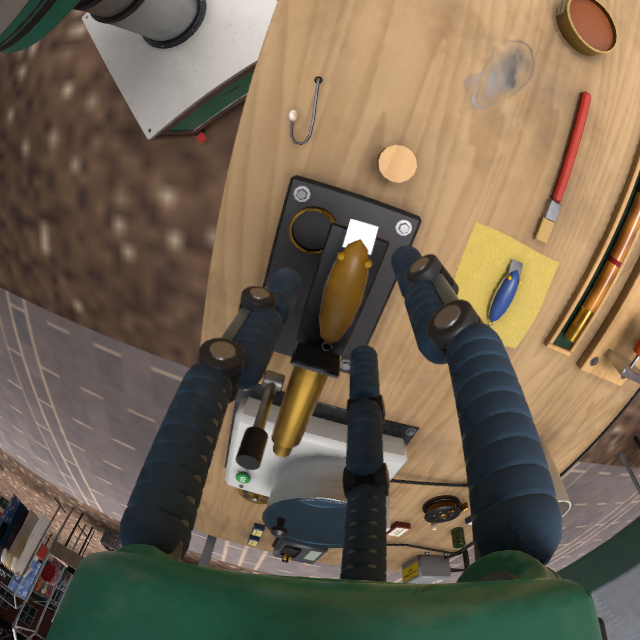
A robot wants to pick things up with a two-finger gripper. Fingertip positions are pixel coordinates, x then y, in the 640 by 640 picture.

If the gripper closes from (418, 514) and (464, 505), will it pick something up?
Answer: Yes

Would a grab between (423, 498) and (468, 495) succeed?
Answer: No

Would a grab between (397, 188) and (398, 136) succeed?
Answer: No

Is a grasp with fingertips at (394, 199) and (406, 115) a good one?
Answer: No

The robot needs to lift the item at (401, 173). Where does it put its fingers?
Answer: [[349, 150], [436, 165]]

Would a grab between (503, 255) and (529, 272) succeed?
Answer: No

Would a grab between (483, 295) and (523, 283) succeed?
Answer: Yes

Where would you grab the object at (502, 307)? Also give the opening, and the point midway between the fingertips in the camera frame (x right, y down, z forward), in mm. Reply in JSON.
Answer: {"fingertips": [[488, 283], [516, 296]], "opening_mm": 41, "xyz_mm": [200, -33, 325]}

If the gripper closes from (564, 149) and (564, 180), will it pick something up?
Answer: No

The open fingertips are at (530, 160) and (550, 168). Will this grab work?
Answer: No

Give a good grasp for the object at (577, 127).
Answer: [[553, 158], [575, 171]]

